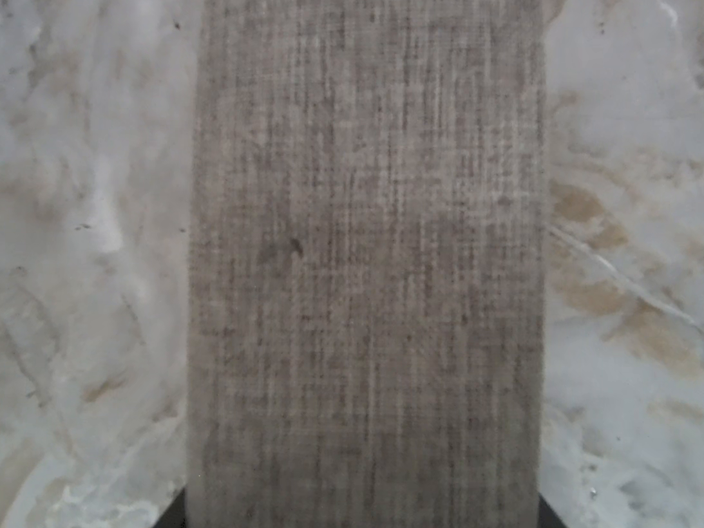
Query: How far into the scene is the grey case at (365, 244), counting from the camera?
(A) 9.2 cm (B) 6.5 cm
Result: (B) 6.5 cm
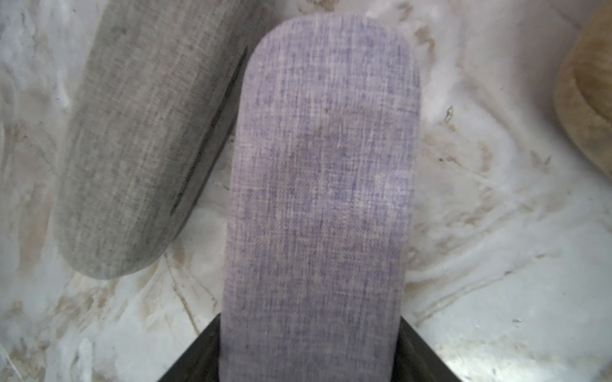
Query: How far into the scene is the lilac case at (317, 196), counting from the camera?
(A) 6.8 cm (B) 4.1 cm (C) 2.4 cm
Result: (A) 6.8 cm
